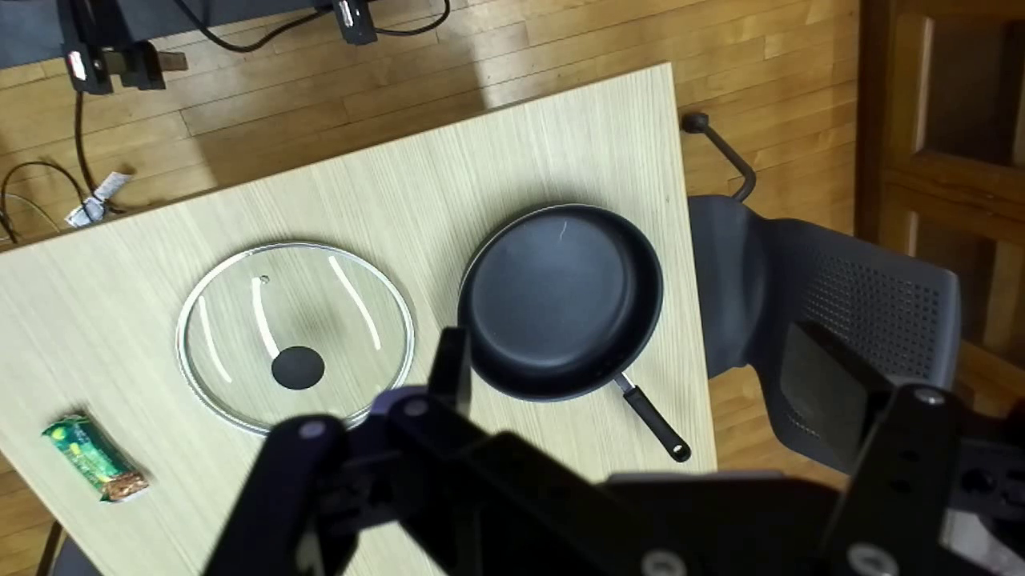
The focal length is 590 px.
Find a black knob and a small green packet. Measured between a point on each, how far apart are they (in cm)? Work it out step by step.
Black knob: at (298, 368), depth ≈ 67.5 cm
Small green packet: at (95, 458), depth ≈ 70.8 cm
Gap across the image ≈ 28.0 cm
Depth gap = 70.8 − 67.5 = 3.3 cm
Distance = √(gap across the image² + depth gap²) = √(28.0² + 3.3²) = 28.2 cm
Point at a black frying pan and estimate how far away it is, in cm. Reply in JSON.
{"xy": [552, 292], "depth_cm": 80.6}
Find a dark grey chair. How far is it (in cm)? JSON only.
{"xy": [809, 271], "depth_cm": 103.6}
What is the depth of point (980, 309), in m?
1.58
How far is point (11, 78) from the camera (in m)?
1.17
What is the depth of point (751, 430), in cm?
213.9
